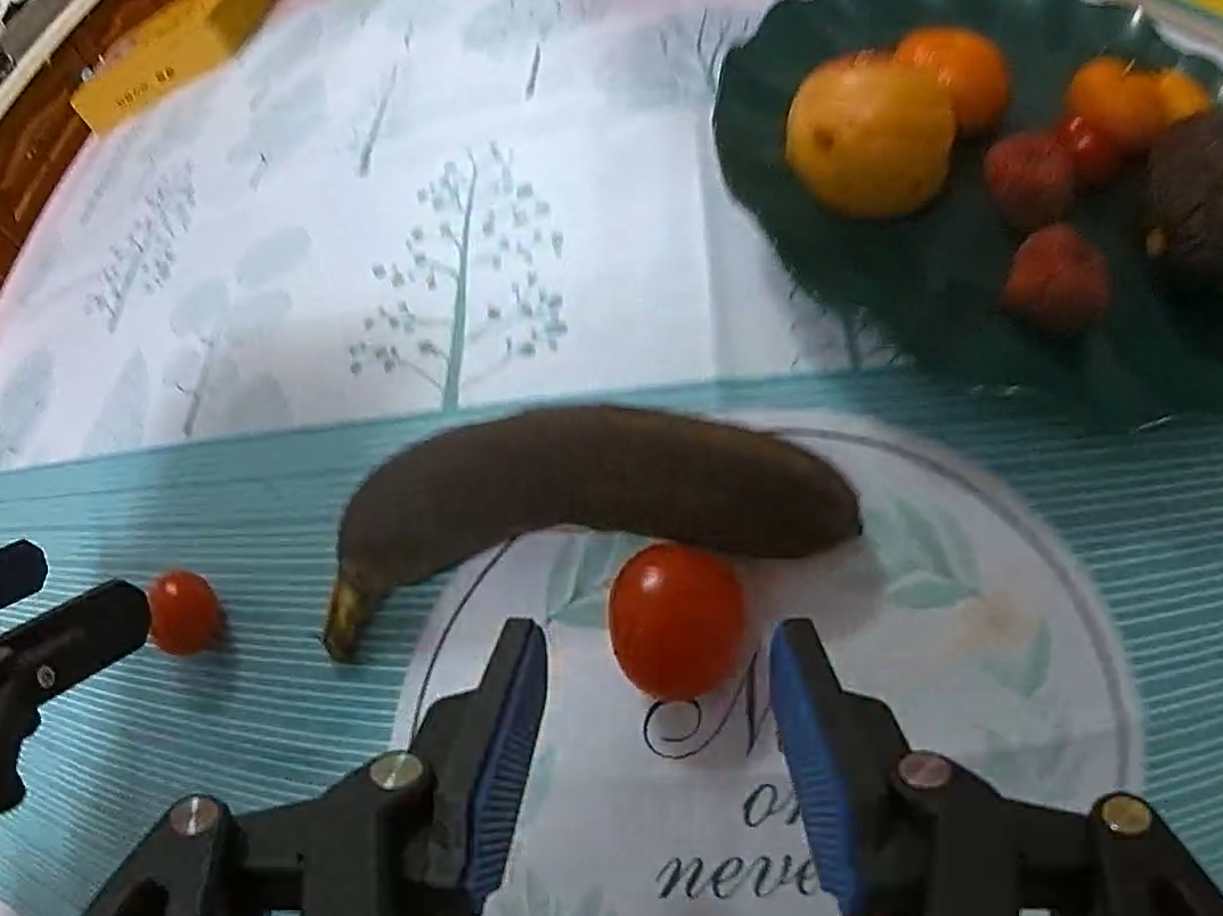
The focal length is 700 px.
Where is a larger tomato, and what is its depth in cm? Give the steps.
Position in the image: (678, 620)
Opposite edges: (677, 545), (677, 702)
Span in the image = 702 − 545 = 157 px
Actual span ≈ 3.7 cm
Depth = focal length × actual span ÷ span in the image = 700 × 3.7 ÷ 157 = 16.5 cm
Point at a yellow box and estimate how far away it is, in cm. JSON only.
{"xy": [169, 49], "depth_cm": 37.0}
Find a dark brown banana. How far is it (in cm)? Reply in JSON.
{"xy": [598, 488], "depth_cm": 16.7}
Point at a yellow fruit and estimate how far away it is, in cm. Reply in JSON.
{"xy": [870, 132], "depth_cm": 17.7}
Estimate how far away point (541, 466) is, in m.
0.17
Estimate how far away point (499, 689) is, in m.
0.10
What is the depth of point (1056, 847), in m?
0.06
